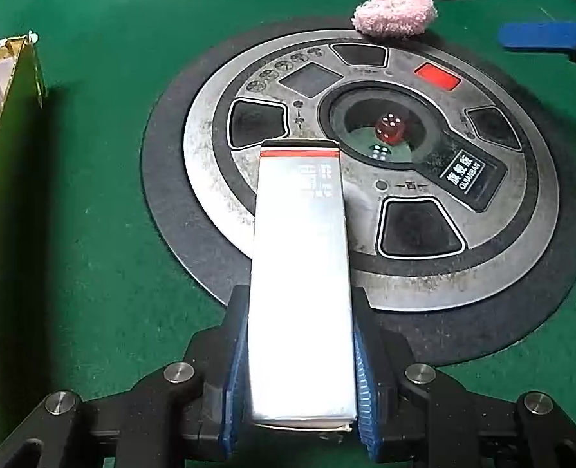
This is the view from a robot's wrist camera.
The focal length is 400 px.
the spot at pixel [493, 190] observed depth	16.4 centimeters.
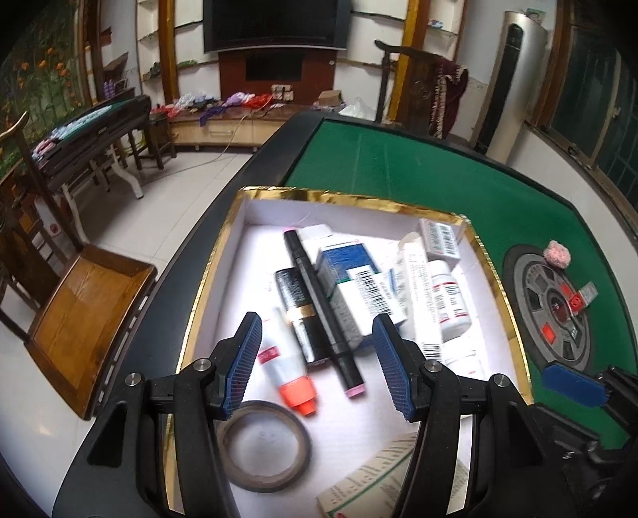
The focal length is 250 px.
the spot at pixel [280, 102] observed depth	185.8 centimeters.
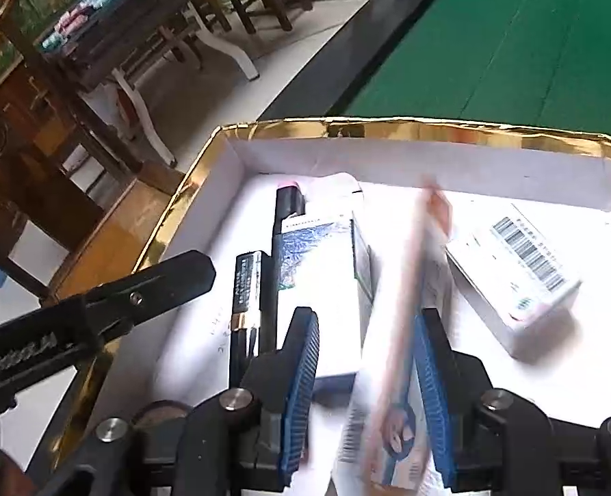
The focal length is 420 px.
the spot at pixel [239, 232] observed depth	25.0 centimeters.
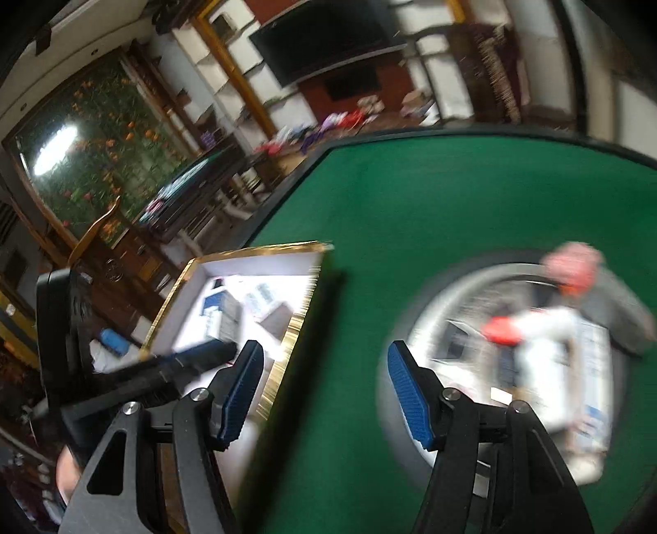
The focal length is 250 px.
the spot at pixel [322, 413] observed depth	18.1 centimeters.
